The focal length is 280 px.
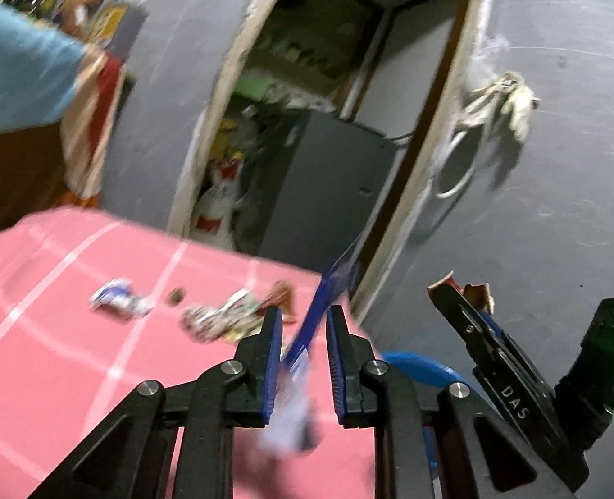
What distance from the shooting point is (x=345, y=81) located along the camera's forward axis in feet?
5.83

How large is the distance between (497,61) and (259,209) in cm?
128.2

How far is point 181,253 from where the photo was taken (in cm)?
35.1

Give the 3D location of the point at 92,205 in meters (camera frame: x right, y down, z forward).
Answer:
(-0.452, -0.091, 0.450)

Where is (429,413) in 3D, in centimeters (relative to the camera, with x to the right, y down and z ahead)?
(3.6, 4.8, 6.5)

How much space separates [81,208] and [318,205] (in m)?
0.95

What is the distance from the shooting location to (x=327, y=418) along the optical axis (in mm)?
198

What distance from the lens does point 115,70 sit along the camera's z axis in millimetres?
340

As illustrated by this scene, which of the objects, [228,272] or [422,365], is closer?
[228,272]

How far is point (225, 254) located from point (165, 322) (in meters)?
0.19

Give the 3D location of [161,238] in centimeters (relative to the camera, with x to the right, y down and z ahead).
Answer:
(-20.8, -1.5, 35.8)

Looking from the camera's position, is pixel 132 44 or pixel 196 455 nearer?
pixel 196 455

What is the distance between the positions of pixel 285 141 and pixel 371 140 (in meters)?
0.39

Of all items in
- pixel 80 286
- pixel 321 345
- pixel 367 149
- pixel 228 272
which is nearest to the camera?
pixel 80 286

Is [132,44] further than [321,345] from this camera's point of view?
Yes

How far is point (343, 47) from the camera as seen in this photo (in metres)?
1.67

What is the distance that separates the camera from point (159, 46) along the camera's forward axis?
47.2cm

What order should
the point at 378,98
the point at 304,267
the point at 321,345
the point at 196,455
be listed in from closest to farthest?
the point at 196,455 → the point at 321,345 → the point at 304,267 → the point at 378,98

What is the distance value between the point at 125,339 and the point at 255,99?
172.6 centimetres

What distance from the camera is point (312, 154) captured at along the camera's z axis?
3.590 ft

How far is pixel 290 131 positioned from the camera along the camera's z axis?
3.786 feet

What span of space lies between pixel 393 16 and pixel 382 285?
6.577ft

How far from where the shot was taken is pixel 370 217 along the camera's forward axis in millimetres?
1350
